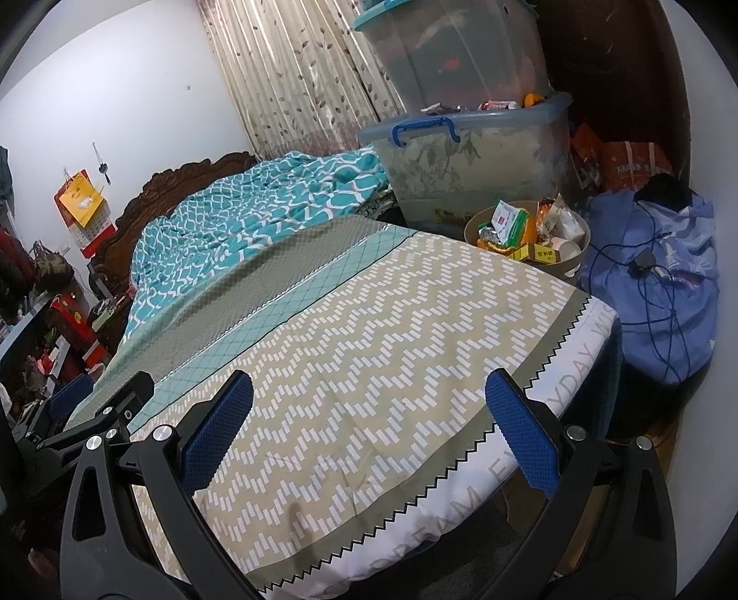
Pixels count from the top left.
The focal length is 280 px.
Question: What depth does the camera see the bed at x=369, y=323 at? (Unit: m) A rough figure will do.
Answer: 0.33

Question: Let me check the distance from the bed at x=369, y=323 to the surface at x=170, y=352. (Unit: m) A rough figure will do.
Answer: 0.42

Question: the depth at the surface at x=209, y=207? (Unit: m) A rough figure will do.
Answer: 1.79

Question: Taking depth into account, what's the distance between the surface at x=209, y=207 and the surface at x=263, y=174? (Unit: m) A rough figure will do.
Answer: 0.47

